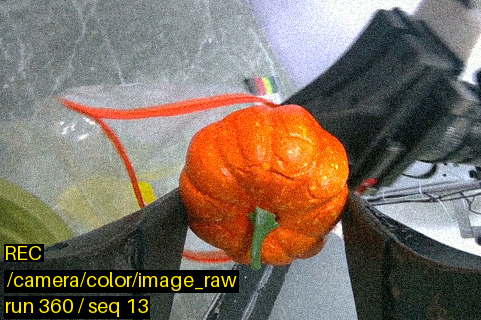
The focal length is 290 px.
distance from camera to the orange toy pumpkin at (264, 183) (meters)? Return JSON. {"result_m": 0.111}
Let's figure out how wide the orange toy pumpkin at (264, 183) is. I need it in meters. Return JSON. {"result_m": 0.070}
